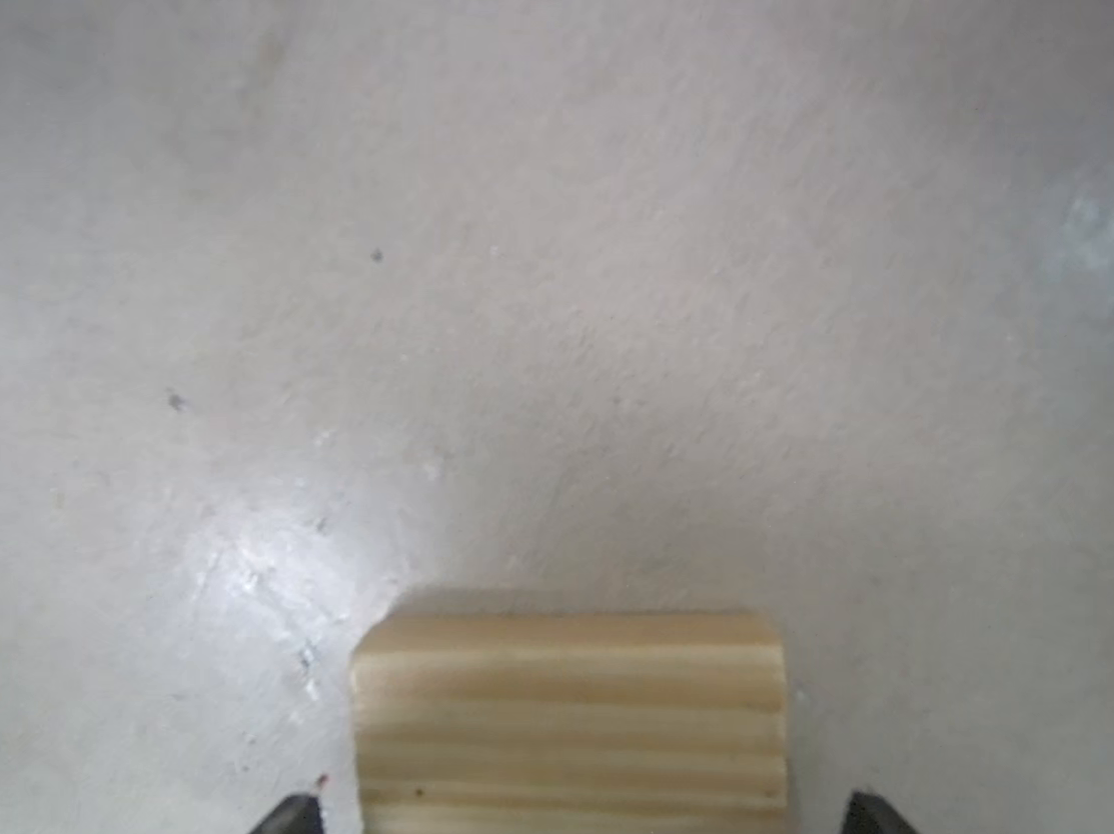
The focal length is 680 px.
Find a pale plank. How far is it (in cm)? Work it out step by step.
Location: (573, 732)
Opposite edges: (352, 735), (788, 737)
Apparent size = √((788 − 352)² + (737 − 735)²) = 436 px
Actual size ≈ 6.0 cm
Depth = focal length × actual size ÷ apparent size = 680 × 6.0 ÷ 436 = 9.4 cm
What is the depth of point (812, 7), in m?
0.091
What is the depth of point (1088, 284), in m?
0.094
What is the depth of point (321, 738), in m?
0.111
